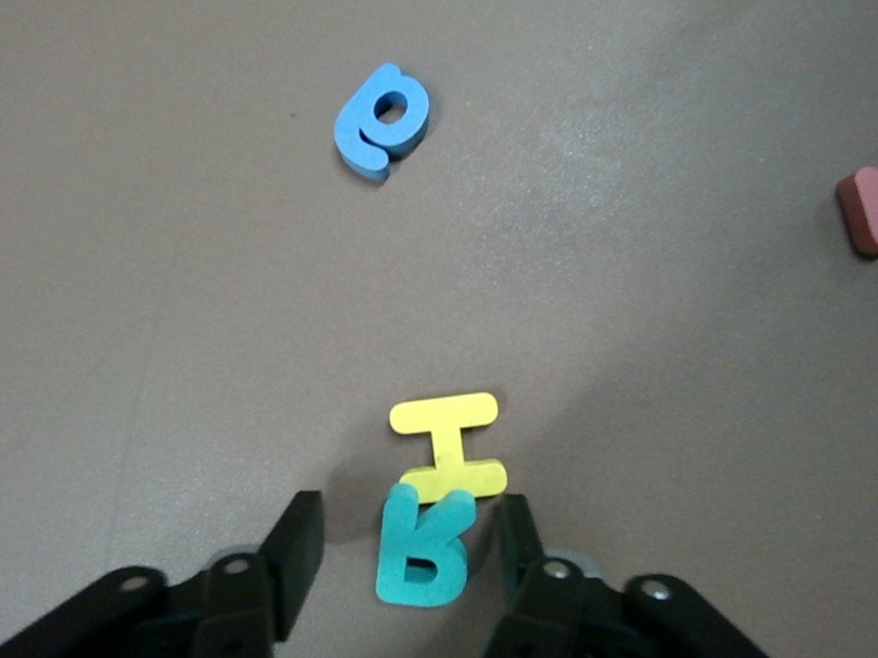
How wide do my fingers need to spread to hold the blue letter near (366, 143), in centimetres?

Looks like 3.4 centimetres.

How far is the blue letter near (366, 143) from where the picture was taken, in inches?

About 6.6 inches.

